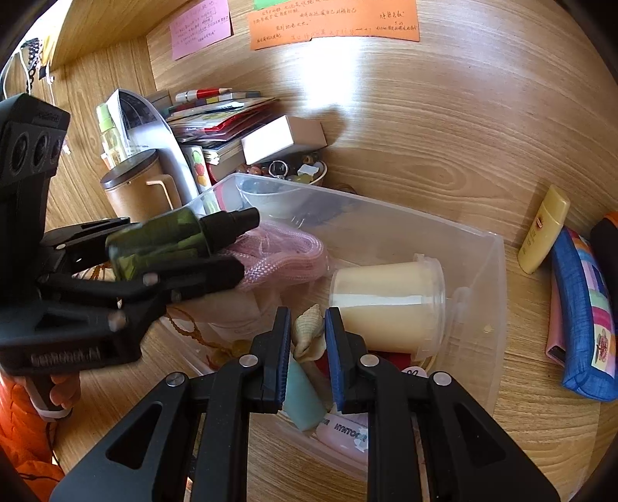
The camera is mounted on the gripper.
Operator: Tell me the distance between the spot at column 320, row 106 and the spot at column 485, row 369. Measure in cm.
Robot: roughly 30.9 cm
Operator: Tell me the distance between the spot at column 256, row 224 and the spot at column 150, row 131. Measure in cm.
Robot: roughly 23.2 cm
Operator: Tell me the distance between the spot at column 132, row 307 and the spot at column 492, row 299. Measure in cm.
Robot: roughly 17.8 cm
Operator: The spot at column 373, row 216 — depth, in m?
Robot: roughly 0.177 m
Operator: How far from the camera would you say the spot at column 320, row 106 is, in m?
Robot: roughly 0.247 m
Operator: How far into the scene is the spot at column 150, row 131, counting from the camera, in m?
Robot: roughly 0.227 m
